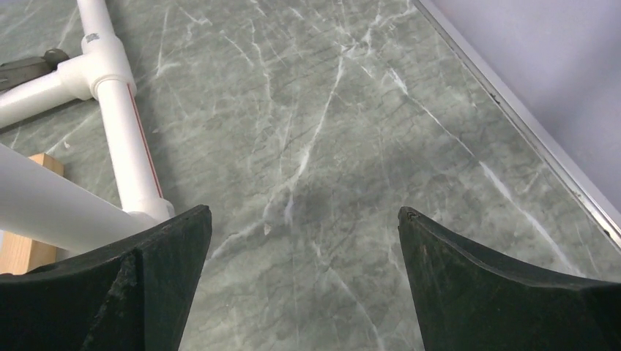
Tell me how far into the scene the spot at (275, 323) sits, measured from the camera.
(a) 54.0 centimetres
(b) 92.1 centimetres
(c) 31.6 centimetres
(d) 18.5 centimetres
d

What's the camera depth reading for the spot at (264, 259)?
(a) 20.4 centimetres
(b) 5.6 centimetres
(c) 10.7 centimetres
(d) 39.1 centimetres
a

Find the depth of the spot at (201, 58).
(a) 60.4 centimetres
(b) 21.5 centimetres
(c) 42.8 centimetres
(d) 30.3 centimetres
d

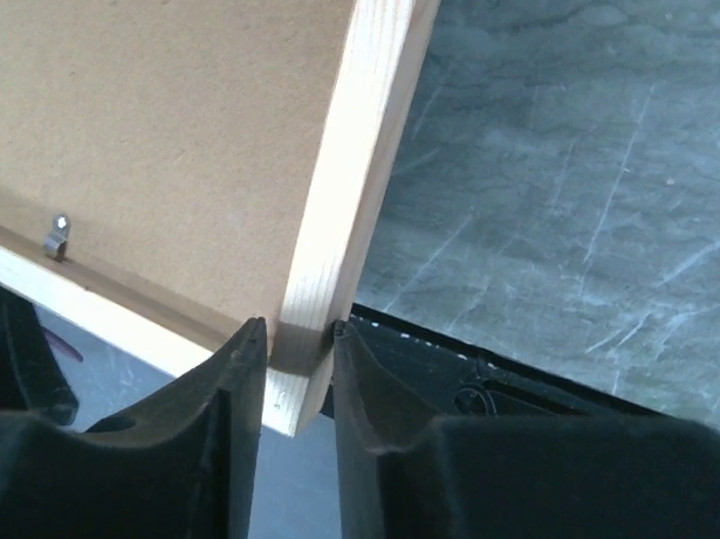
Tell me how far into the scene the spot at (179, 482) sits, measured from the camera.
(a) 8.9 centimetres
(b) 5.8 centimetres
b

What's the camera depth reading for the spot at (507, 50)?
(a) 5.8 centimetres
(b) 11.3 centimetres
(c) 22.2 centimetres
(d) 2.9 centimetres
c

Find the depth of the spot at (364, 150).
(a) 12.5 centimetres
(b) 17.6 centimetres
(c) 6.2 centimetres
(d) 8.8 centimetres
a

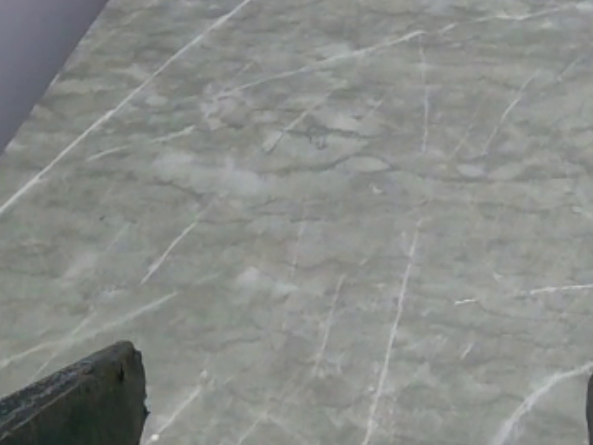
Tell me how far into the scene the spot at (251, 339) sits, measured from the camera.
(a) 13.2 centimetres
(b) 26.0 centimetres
b

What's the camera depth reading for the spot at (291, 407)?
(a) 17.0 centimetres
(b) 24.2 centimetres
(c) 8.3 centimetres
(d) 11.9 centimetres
b

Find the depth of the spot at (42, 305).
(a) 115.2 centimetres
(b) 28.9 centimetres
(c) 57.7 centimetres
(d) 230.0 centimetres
b

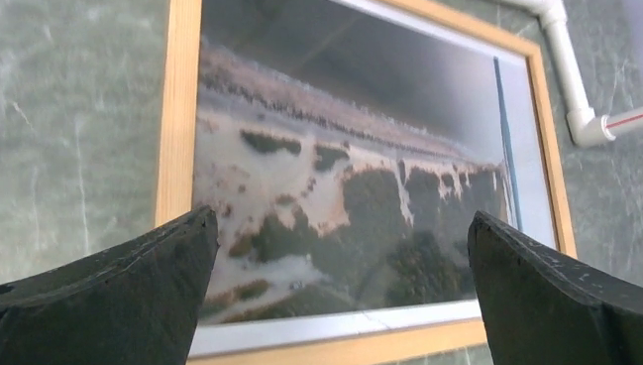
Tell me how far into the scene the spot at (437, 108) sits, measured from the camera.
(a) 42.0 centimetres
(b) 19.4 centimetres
a

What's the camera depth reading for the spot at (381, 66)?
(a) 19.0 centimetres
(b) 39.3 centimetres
b

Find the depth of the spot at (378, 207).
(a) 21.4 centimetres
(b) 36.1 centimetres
b

